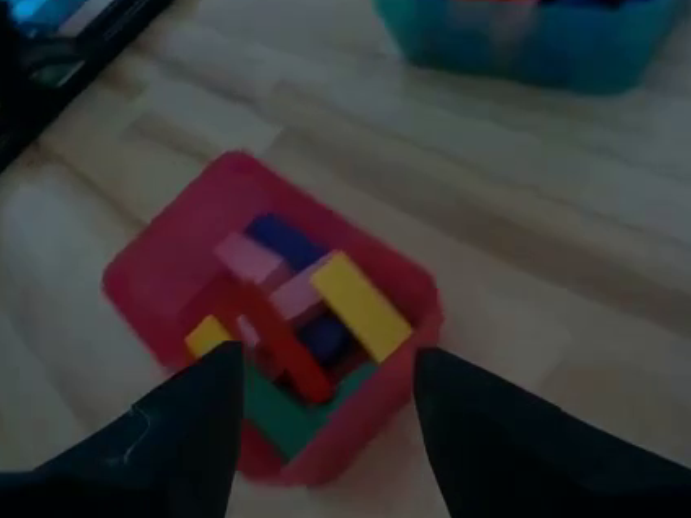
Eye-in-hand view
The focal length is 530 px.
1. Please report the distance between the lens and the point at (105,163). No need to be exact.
Estimated at 20 in.
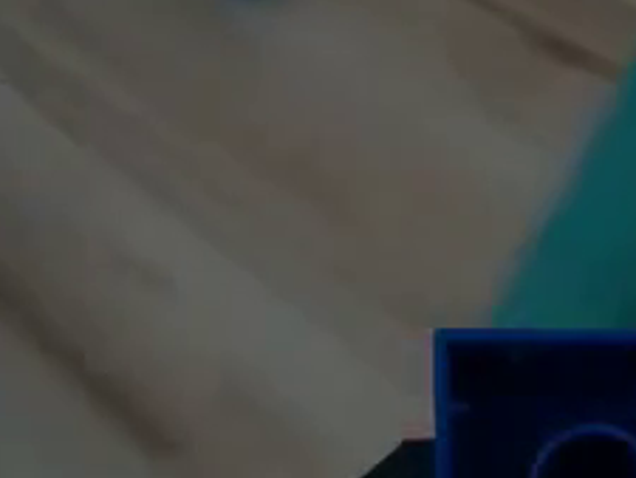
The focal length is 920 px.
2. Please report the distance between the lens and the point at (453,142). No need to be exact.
Estimated at 12 in.
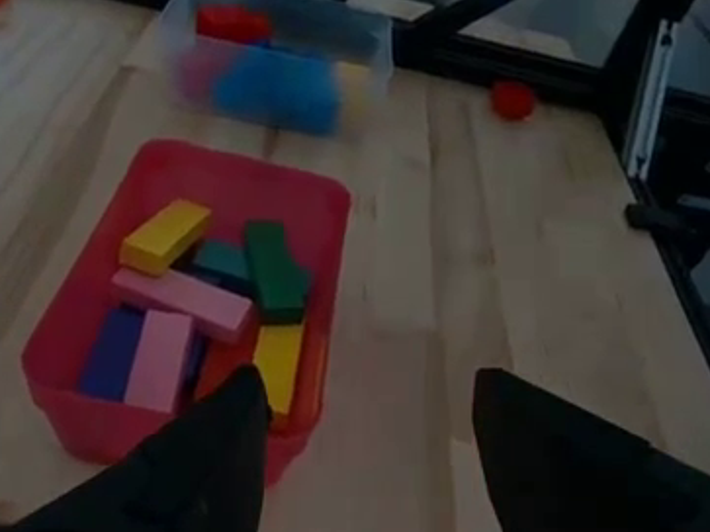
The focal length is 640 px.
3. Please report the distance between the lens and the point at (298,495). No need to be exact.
Estimated at 12 in.
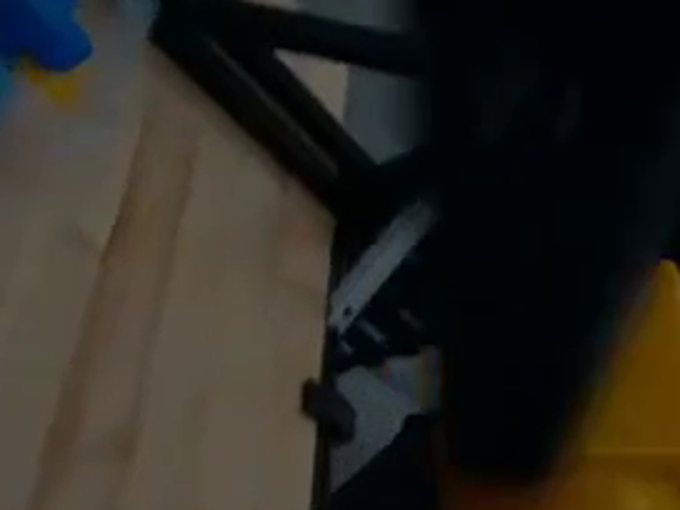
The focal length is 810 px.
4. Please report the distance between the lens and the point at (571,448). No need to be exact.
Estimated at 3 in.
